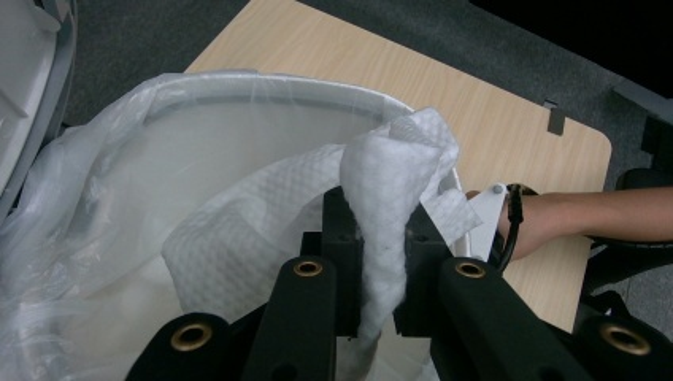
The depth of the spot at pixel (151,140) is 20.8 cm.
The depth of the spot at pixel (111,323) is 18.9 cm.
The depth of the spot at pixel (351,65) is 51.0 cm.
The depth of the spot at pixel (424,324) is 8.1 cm.
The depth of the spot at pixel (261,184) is 14.6 cm.
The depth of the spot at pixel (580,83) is 134.0 cm.
